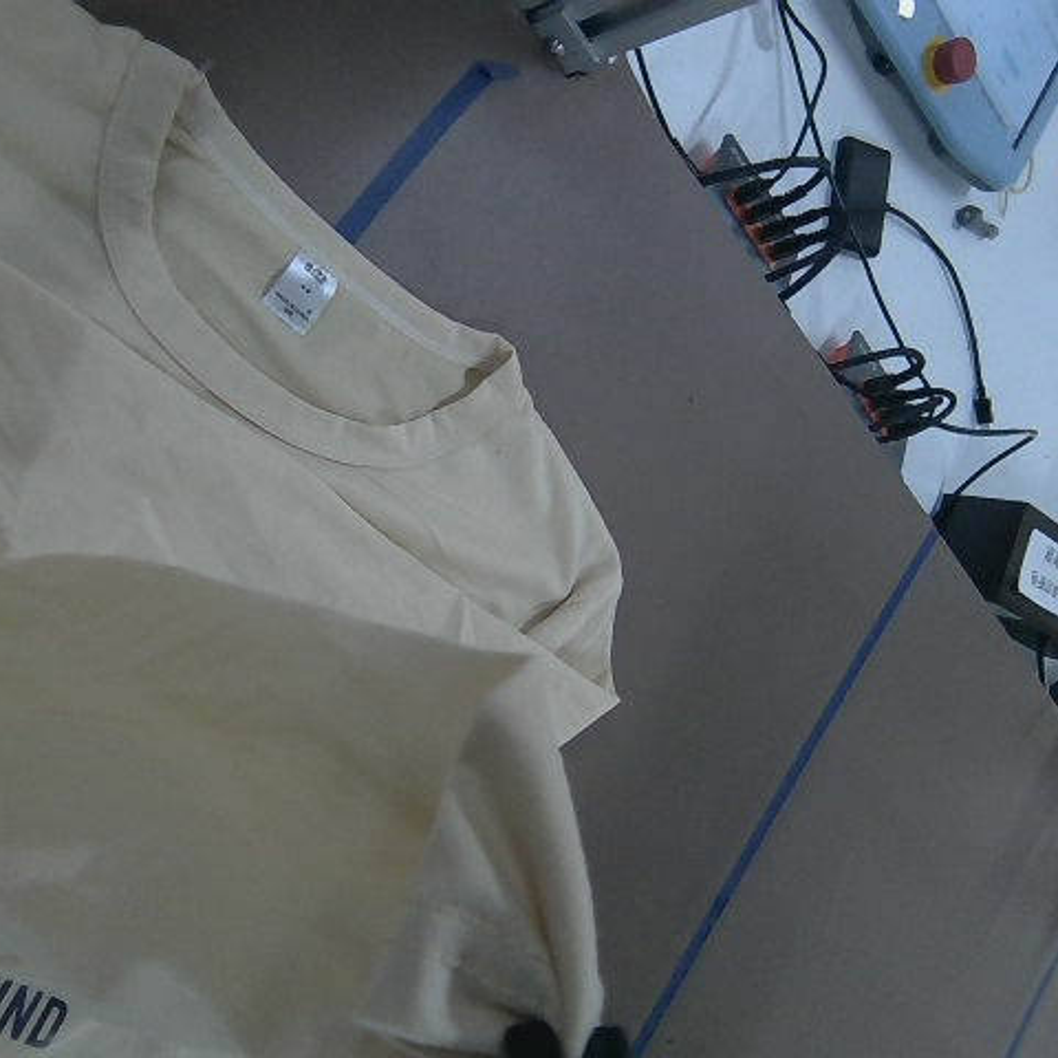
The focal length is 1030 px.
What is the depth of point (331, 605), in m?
0.41
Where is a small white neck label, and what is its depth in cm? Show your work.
Pixel: (300, 296)
Edge pixels: (280, 319), (321, 267)
Span in the image = √((321 − 280)² + (319 − 267)²) = 66 px
Real span ≈ 2.6 cm
Distance = focal length × real span / span in the image = 1030 × 2.6 / 66 = 40.6 cm
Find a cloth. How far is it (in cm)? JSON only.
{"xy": [201, 611], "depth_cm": 22.6}
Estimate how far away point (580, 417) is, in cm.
47.5
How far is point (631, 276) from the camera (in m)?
0.48
